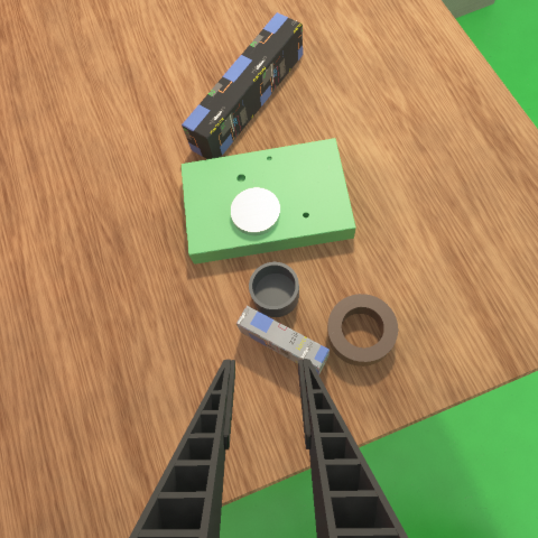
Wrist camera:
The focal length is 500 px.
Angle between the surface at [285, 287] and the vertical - 90 deg
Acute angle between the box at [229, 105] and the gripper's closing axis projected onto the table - 55 deg
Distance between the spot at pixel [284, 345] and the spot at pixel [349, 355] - 5 cm
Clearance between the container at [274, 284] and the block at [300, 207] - 2 cm
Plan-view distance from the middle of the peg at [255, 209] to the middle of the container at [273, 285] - 7 cm
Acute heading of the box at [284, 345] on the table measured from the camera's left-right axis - 30 deg
